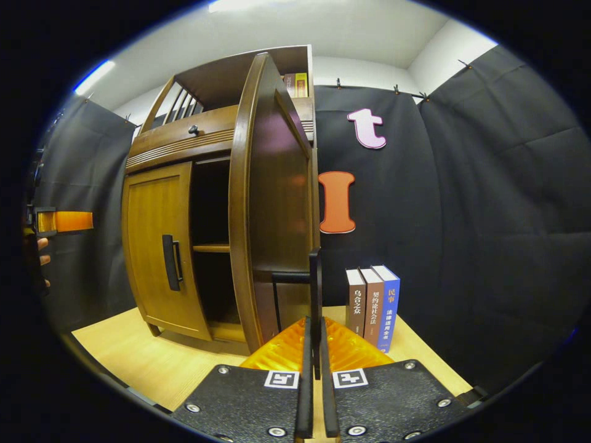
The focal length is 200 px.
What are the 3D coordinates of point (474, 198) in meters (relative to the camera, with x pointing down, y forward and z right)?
(-0.127, 0.610, 0.807)

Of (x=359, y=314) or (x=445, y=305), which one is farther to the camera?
(x=445, y=305)

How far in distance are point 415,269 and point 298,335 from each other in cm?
99.4

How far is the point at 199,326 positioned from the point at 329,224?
763 mm

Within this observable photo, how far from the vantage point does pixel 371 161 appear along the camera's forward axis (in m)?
0.931

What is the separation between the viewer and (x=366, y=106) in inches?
37.22

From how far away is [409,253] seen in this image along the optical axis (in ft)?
2.868

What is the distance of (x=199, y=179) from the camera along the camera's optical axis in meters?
0.486

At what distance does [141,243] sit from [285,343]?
0.540 metres

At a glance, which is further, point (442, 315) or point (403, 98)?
point (403, 98)

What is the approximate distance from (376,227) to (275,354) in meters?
0.935

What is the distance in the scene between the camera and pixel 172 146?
0.411 m

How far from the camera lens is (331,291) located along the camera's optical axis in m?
0.950

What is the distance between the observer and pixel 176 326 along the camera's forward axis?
43.3 centimetres

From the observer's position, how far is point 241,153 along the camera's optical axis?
5.97 inches

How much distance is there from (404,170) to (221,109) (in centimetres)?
90.7

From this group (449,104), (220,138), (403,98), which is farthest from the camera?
(403,98)

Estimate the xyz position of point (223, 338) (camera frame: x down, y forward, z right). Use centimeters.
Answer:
(38.2, 45.0, -21.6)

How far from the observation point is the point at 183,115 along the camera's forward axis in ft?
2.286

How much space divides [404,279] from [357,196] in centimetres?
54.8

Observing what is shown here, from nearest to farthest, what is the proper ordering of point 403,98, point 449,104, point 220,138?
point 220,138 → point 449,104 → point 403,98

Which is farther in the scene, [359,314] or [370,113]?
[370,113]

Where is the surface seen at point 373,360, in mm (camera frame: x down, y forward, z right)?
(79, 69, 37)
